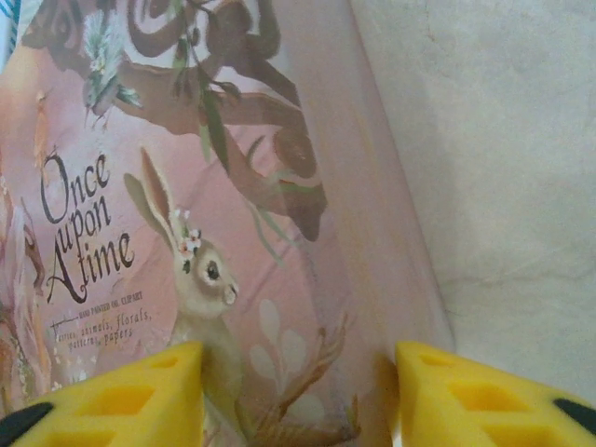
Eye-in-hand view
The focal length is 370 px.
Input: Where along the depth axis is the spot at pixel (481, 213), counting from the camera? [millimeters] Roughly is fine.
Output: Around 130 mm.
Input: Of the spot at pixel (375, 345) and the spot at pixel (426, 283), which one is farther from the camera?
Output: My answer is the spot at pixel (426, 283).
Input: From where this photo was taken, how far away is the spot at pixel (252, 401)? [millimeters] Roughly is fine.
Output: About 84 mm from the camera.
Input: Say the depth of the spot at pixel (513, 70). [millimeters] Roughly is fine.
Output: It's 122 mm away.
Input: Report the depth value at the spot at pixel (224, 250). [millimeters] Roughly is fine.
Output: I'd estimate 87 mm.
